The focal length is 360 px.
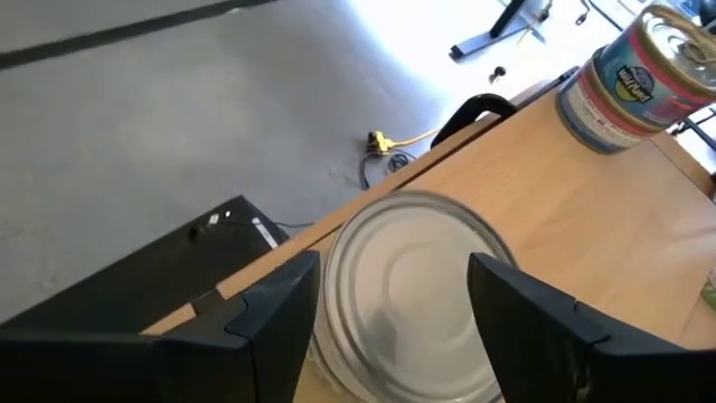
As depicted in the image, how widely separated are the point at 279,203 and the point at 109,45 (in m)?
0.892

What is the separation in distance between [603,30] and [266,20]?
222.6 cm

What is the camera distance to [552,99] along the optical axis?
317 millimetres

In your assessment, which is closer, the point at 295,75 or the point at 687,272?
the point at 687,272

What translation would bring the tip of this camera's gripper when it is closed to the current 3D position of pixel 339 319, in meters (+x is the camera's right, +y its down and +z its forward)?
(-0.018, 0.022, 0.021)

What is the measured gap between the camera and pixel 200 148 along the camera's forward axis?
130.4cm

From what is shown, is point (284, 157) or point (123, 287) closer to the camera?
point (123, 287)

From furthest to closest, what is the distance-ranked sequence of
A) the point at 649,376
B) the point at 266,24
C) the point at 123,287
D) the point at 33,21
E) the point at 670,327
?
the point at 266,24
the point at 33,21
the point at 123,287
the point at 670,327
the point at 649,376

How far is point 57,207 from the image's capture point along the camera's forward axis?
1073 millimetres

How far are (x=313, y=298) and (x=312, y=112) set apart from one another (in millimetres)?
1513

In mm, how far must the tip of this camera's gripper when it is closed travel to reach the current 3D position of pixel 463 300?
53

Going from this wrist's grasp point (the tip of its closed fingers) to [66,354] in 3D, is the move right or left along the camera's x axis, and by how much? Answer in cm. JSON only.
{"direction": "left", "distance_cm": 3.8}

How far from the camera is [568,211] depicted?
10.41 inches

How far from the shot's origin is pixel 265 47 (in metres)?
1.607

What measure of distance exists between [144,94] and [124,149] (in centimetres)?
24.3

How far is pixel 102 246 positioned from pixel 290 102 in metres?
0.858

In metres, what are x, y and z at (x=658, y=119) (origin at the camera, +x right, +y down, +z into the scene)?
(0.212, -0.061, 0.255)

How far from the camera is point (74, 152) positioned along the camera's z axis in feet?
3.790

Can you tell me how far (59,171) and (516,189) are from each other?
4.463 ft

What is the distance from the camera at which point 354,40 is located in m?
1.812

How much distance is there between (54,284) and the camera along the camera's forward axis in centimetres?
98.9

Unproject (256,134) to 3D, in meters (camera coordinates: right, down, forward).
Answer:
(-0.405, -0.271, 1.401)

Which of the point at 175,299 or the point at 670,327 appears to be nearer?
the point at 670,327

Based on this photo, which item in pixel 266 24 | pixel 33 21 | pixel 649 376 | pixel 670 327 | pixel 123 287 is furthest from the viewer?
pixel 266 24

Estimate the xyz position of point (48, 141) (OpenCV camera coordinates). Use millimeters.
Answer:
(-999, -203, 1144)

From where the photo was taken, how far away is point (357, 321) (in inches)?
5.21

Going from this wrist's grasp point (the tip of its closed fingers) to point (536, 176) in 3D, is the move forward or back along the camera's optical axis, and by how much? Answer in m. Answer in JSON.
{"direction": "forward", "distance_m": 0.161}
